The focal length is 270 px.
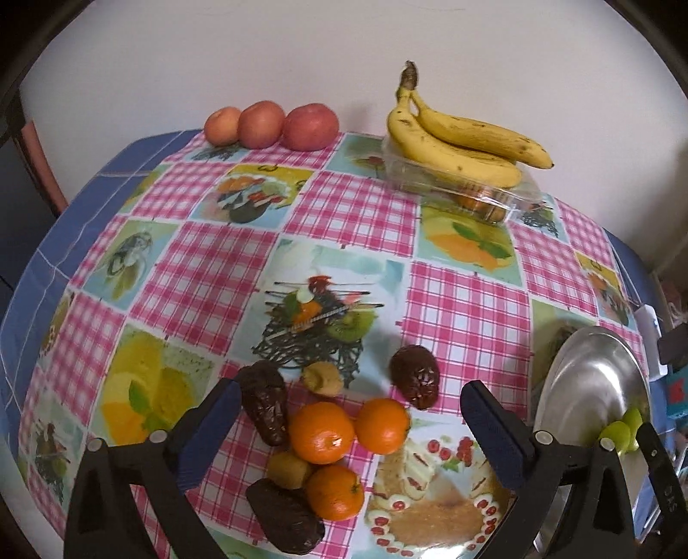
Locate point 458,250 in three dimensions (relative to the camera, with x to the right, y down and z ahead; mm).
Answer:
(108, -51, 240)

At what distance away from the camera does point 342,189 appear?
28.2cm

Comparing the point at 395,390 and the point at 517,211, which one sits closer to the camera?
the point at 395,390

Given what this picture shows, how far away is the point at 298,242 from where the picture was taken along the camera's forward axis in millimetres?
236

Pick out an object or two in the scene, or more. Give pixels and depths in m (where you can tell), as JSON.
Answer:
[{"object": "pink checked fruit-print cloth", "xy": [207, 262], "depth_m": 0.225}, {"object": "clear plastic box", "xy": [469, 194]}]

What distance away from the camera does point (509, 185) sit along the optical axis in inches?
9.28

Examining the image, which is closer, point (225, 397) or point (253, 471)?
point (225, 397)

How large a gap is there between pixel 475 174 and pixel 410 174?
6.9cm

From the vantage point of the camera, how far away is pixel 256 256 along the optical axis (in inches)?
9.01

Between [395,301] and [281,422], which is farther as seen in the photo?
[395,301]

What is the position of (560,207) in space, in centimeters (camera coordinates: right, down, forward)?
(35.6, -15.9, 31.6)

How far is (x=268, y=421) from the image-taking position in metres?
0.14

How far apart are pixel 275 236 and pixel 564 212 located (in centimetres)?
44.6

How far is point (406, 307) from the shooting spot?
0.21 metres

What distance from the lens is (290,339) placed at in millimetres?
195

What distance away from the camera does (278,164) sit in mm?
309

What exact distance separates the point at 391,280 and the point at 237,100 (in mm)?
438

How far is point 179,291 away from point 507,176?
35.9 centimetres
